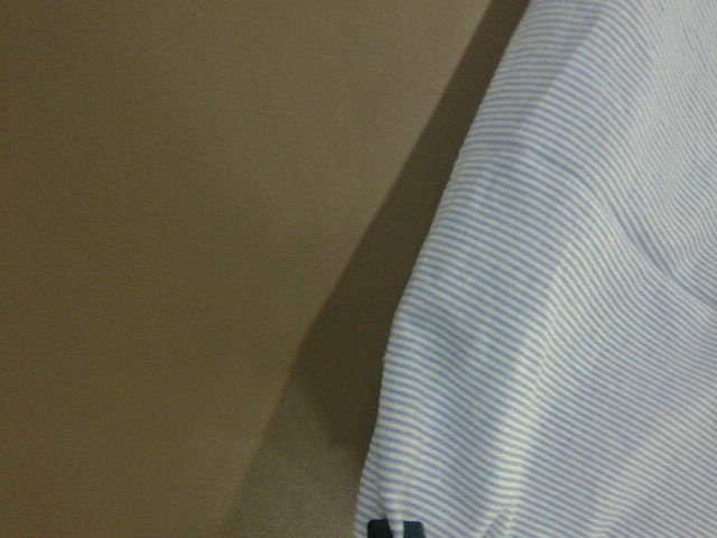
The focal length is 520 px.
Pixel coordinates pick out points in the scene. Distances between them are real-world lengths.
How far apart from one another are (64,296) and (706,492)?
242mm

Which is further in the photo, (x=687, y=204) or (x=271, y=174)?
(x=687, y=204)

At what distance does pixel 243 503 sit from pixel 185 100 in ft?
0.42

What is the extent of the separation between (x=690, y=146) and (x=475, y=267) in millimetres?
105

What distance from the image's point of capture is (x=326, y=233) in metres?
0.17

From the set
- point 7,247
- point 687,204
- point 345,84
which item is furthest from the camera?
point 687,204

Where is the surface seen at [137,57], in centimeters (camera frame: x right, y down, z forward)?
(-6.5, -6.3, 15.2)

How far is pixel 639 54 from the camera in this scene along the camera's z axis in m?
0.17

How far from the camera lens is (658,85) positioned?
0.570 feet

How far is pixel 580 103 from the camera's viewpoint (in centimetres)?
15.9

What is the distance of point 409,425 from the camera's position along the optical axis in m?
0.16

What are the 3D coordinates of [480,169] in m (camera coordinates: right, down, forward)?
(0.038, -0.032, 0.163)

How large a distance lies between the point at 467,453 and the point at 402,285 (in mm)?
58

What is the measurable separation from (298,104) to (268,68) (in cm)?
1.4

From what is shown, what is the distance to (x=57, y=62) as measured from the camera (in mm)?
146

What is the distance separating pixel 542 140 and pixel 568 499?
0.12m

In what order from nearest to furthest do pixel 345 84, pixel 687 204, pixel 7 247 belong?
pixel 7 247, pixel 345 84, pixel 687 204

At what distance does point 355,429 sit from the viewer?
7.06 inches

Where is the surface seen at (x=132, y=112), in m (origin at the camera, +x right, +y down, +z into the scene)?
(-0.066, -0.047, 0.153)

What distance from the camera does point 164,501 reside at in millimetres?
163

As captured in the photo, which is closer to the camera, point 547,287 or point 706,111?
point 547,287

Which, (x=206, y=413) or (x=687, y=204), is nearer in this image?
(x=206, y=413)

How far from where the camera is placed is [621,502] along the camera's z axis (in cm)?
19.1
